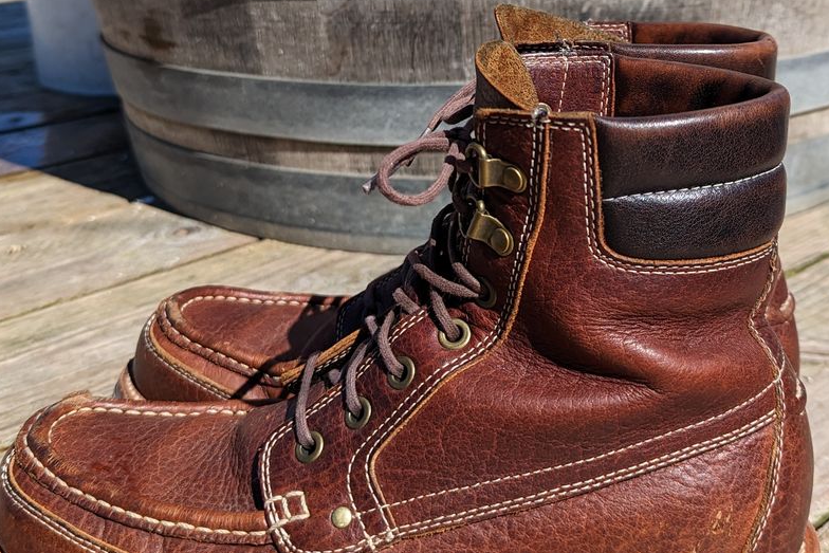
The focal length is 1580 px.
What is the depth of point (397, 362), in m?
0.618
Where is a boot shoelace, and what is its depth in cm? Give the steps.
Pixel: (403, 282)
Edges: (312, 461), (474, 87)
Span in the image = √((474 − 312)² + (461 − 87)²) = 408 px
Actual span ≈ 16.4 cm
Distance = focal length × actual span / span in the image = 1580 × 16.4 / 408 = 63.5 cm
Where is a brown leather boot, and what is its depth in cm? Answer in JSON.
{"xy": [467, 454], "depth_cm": 61.1}
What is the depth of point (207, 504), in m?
0.625
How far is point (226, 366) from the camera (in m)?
0.734
